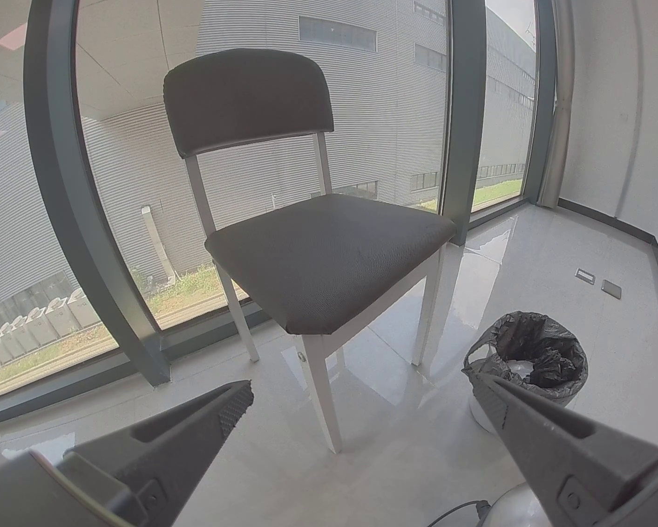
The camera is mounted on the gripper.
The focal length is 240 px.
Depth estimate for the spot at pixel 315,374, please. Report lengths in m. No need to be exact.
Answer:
Approx. 0.30 m.
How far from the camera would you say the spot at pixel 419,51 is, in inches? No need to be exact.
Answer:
Approx. 31 in.
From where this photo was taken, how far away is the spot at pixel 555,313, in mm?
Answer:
Approx. 723 mm.
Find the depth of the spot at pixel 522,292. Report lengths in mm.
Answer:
Approx. 859 mm.
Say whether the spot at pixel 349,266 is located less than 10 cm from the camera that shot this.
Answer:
No.
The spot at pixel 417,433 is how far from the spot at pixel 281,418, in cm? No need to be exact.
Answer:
Approx. 34 cm.
